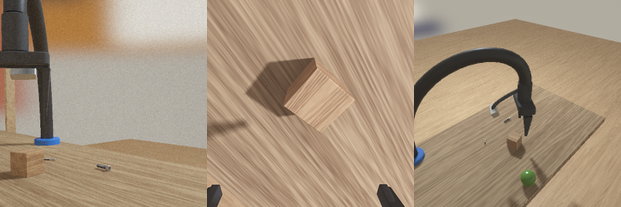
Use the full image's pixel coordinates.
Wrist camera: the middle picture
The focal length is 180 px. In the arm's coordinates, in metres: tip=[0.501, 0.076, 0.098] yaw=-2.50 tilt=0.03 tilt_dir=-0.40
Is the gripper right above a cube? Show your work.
Cube: pixel (318, 96)
Going straight down, the gripper lands at: (302, 109)
Offset right in the picture ≈ 0.014 m
Offset up in the picture ≈ 0.038 m
Picture right, in the arm's axes = (cos(yaw), sin(yaw)) = (cos(-2.50), sin(-2.50)) = (-0.801, -0.598)
Picture up, in the arm's axes = (-sin(yaw), cos(yaw)) = (0.598, -0.801)
Move = offset right · picture right + offset up · picture up = 0.014 · (-0.801, -0.598) + 0.038 · (0.598, -0.801) = (0.012, -0.039) m
New position = tip + move = (0.501, 0.076) + (0.012, -0.039) = (0.513, 0.037) m
Distance to move = √(0.012² + (-0.039)²) = 0.041 m
Lined up (within 0.02 m)? 0.041 ≥ 0.02, so no
